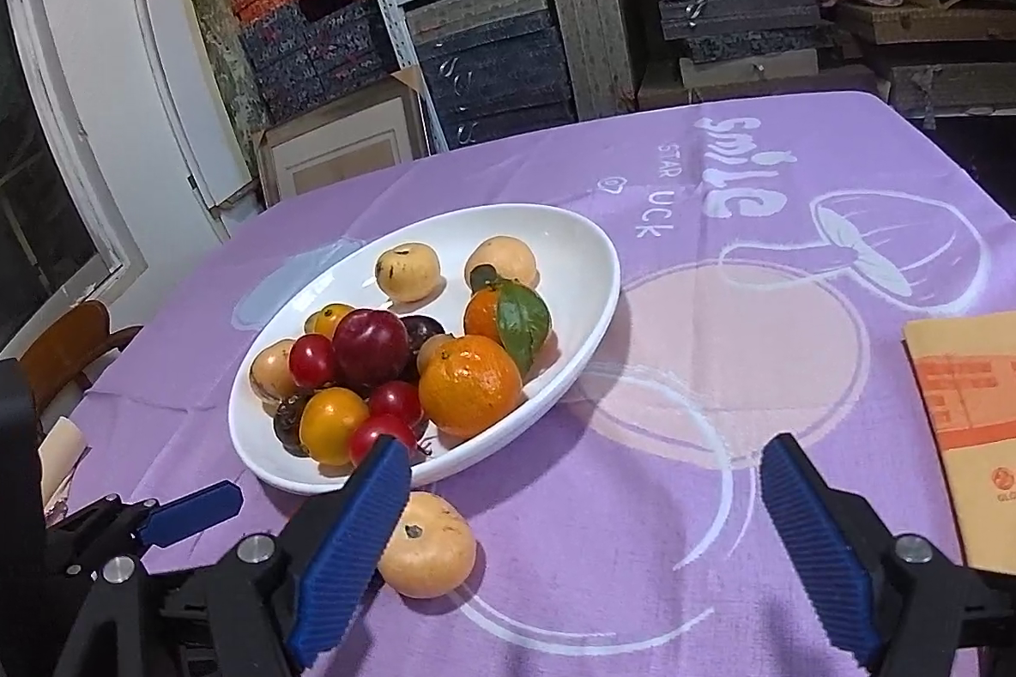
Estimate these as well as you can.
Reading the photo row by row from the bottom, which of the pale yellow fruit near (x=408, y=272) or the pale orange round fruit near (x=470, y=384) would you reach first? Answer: the pale orange round fruit
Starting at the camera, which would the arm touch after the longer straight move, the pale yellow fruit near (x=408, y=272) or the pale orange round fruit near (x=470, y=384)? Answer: the pale yellow fruit
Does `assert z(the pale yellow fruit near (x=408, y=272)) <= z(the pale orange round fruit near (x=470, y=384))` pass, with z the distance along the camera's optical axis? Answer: no
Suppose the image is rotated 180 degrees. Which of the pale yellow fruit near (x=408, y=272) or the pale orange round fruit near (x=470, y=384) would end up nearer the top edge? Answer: the pale orange round fruit
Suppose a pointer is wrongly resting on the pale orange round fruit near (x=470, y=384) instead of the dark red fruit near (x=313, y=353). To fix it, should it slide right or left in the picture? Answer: left
